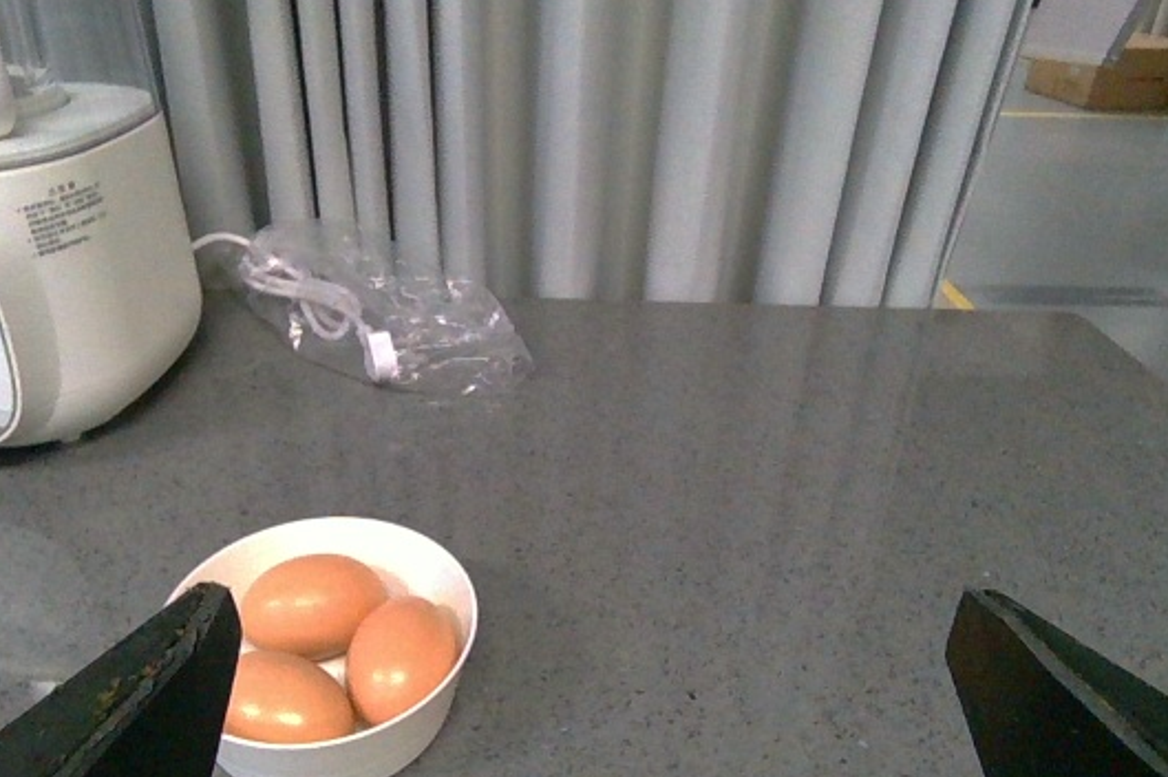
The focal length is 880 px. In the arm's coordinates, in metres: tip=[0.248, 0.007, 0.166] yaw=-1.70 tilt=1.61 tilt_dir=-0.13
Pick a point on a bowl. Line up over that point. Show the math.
Bowl: at (341, 764)
Where the gripper would land: below the image
Error right in the image ≈ -0.069 m
Error up in the image ≈ 0.128 m
Image right, in the arm's axes = (cos(yaw), sin(yaw)) = (cos(-1.70), sin(-1.70)) = (-0.129, -0.992)
Image up, in the arm's axes = (-sin(yaw), cos(yaw)) = (0.992, -0.129)
Move = error right * image right + error up * image up = -0.069 * (-0.129, -0.992) + 0.128 * (0.992, -0.129) = (0.136, 0.052) m
New position = tip + move = (0.248, 0.007) + (0.136, 0.052) = (0.384, 0.059) m
Length of the move = sqrt(0.136^2 + 0.052^2) = 0.146 m
Lined up to begin with (within 0.02 m)? 0.146 >= 0.02, so no
